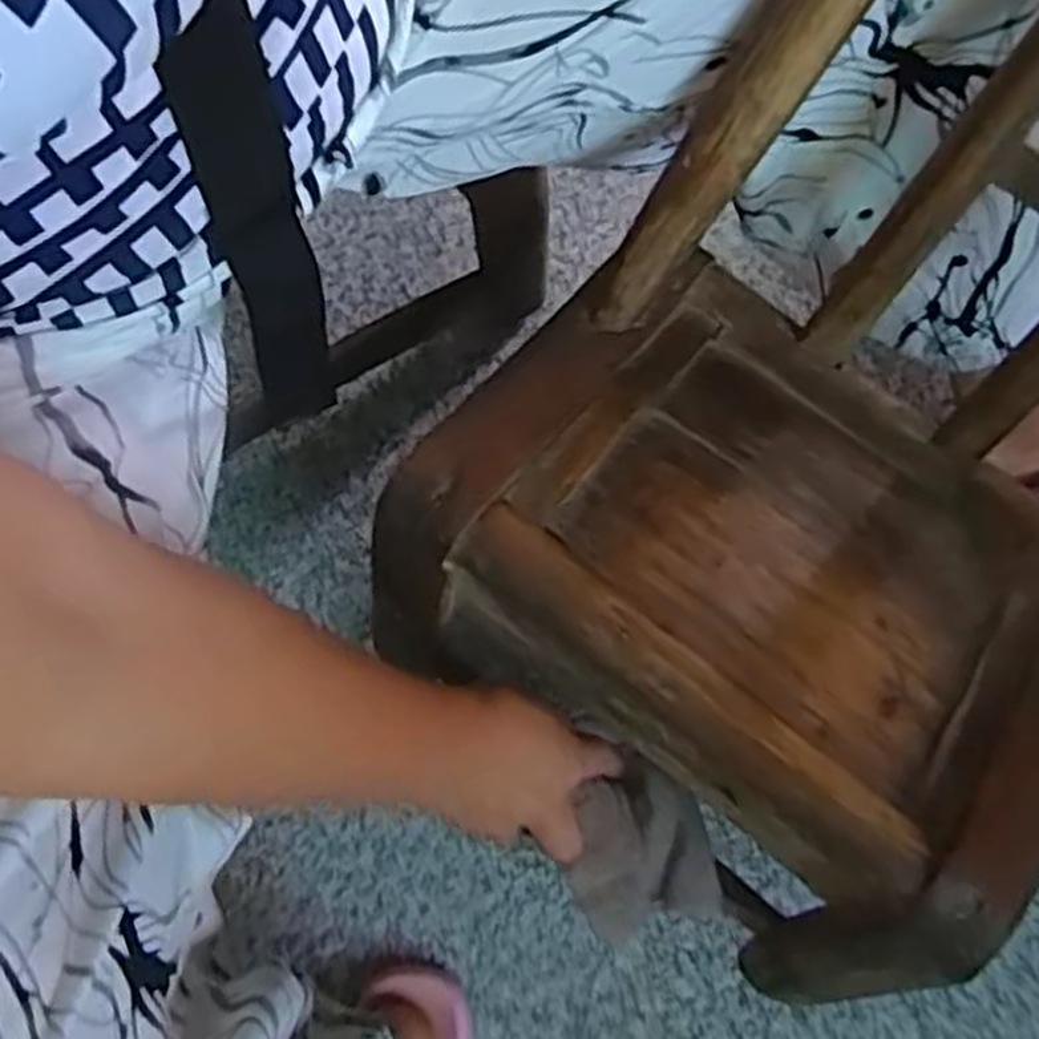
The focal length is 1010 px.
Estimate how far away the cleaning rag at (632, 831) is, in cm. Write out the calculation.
Endpoints: (617, 743), (617, 943)
True size ~ 10.7 cm
Size in the image = 943 - 743 = 200 px
Distance from the camera = focal length * true size / size in the image = 1010 * 10.7 / 200 = 54.0 cm
